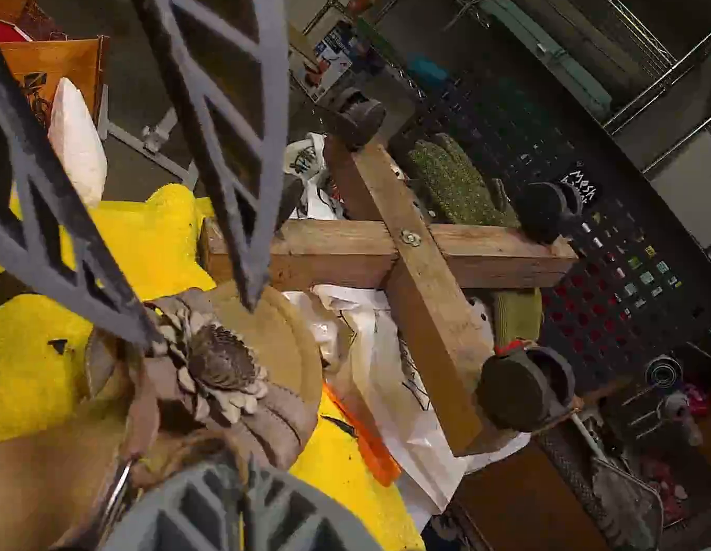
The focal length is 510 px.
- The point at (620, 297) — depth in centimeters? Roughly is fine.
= 68
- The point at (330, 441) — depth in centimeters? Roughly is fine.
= 32
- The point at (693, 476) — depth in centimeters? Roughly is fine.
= 194
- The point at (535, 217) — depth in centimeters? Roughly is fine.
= 46
